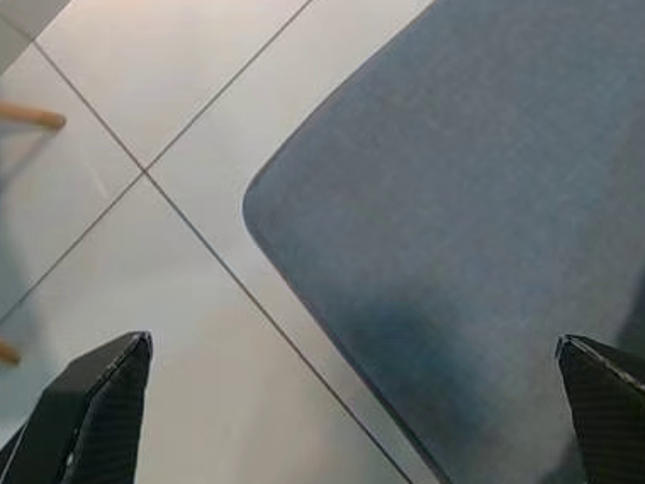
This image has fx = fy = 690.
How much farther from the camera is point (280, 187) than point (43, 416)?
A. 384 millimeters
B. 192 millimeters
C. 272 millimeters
A
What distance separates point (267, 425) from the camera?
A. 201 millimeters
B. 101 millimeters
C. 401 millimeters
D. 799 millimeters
D
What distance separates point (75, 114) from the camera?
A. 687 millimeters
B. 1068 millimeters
B
